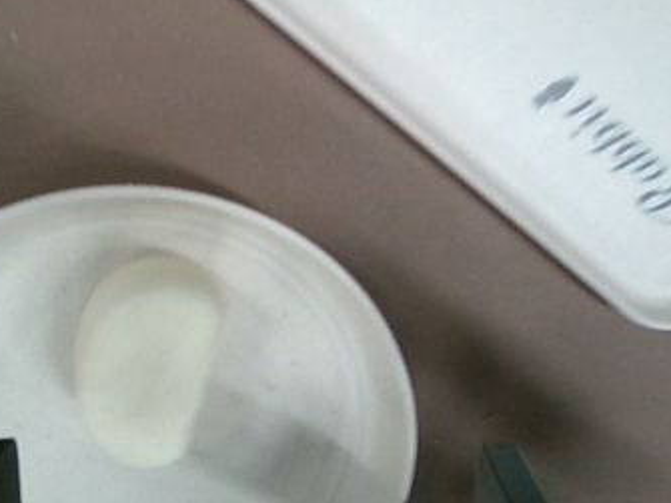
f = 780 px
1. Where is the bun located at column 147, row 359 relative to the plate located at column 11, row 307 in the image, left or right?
Right
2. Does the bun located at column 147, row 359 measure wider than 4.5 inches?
No
